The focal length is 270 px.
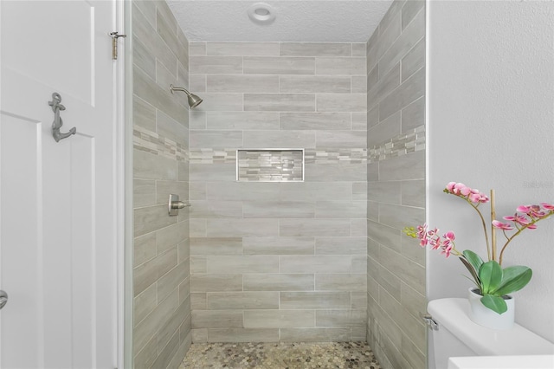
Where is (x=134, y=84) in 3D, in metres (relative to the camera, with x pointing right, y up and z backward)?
(-0.68, 0.47, -1.27)

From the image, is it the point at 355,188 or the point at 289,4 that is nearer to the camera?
the point at 289,4

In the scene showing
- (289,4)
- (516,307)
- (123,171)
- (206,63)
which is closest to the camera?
(516,307)

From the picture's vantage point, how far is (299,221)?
208 cm

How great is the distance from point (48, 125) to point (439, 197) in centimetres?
151

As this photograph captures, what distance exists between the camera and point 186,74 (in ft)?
6.57

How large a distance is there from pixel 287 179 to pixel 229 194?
0.47m

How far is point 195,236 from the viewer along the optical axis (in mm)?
2068

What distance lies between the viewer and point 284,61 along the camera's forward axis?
6.79 ft

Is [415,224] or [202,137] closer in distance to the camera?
[415,224]

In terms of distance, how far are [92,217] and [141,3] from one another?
108 cm

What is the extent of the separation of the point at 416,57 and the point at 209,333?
2.29 metres

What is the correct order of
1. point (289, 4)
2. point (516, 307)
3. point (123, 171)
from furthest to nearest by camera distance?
point (289, 4) > point (123, 171) > point (516, 307)

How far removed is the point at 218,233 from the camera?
81.5 inches

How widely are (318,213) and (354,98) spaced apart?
94cm

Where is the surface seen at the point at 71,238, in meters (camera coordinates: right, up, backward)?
(-0.73, -0.19, -0.95)

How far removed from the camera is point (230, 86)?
2062mm

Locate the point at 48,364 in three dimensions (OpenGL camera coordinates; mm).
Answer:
(-728, -571, -851)

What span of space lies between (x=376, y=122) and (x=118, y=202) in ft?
5.45

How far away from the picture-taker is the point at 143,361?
1.34 m

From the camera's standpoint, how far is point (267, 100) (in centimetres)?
207

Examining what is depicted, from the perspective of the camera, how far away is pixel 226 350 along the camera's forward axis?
1.98m

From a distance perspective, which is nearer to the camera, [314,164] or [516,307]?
[516,307]
